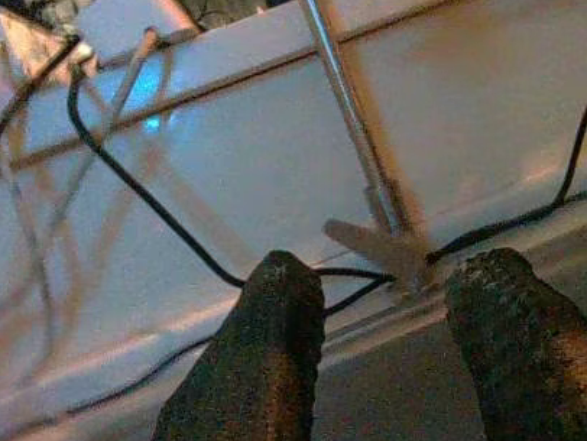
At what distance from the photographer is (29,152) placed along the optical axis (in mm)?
444

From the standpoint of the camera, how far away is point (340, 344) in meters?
0.405

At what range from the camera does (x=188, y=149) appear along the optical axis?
465 millimetres

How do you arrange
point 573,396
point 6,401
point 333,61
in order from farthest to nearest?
point 6,401, point 333,61, point 573,396

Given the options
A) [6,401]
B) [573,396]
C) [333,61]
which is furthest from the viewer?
[6,401]

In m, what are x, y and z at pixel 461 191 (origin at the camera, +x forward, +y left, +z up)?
(0.486, -0.146, 0.025)

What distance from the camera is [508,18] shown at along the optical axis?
18.18 inches

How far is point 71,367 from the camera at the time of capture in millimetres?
487

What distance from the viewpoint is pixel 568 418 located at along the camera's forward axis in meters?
0.060

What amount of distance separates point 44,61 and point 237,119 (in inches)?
6.23

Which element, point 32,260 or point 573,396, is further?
point 32,260

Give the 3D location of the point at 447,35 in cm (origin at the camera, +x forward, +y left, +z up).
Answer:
(46.3, -12.6, 15.2)

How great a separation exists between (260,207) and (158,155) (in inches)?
3.51

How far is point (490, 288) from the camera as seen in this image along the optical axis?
8.6 centimetres

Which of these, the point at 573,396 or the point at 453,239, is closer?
the point at 573,396

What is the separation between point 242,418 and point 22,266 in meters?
0.453

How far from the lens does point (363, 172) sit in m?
0.468

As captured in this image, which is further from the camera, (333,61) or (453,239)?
(453,239)

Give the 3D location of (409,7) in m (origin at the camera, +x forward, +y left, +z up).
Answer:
(0.438, -0.090, 0.164)

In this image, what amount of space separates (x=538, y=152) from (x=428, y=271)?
158 millimetres

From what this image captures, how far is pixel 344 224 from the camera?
1.293 feet

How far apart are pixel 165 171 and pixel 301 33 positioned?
0.492ft

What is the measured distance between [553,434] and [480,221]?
1.447 feet
